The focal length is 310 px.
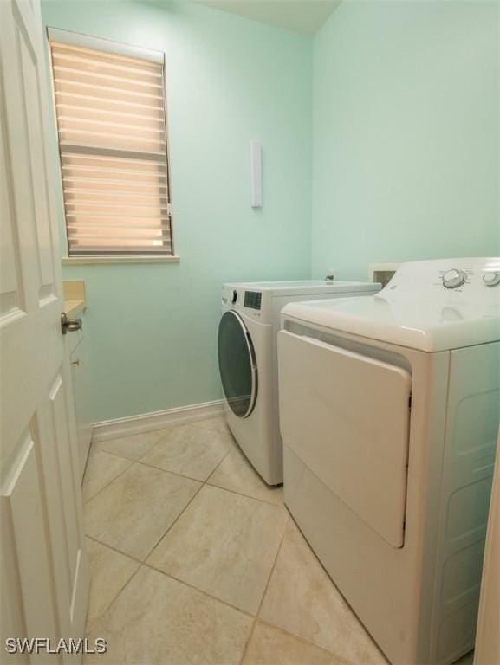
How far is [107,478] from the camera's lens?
5.17 feet

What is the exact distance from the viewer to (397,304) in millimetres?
1042

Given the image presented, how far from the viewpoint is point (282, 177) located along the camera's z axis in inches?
83.9

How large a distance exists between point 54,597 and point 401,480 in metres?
0.73

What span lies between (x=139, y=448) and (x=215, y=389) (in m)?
0.60

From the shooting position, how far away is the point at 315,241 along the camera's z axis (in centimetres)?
223

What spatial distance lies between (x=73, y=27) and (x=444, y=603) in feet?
8.99

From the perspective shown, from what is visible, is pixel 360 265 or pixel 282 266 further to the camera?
pixel 282 266

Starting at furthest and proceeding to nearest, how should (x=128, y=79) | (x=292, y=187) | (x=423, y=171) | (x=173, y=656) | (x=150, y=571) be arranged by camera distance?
(x=292, y=187) > (x=128, y=79) > (x=423, y=171) > (x=150, y=571) > (x=173, y=656)

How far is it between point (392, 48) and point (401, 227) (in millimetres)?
827

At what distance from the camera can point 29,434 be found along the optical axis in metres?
0.51

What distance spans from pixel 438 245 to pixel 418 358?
96 centimetres

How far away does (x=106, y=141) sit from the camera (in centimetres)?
177

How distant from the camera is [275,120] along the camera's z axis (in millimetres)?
2053

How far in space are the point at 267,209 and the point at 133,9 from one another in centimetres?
125

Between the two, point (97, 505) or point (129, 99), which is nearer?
point (97, 505)

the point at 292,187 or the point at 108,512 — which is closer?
the point at 108,512

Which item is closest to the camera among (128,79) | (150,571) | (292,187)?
(150,571)

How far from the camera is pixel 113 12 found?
5.39ft

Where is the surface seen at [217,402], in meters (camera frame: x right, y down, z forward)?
(-0.23, 0.49, 2.19)

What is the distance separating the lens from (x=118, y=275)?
1848 millimetres

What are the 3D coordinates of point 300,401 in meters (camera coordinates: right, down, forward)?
(0.16, 0.23, 1.01)

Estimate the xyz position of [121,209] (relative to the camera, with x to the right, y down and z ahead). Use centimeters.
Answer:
(-77, -74, 186)
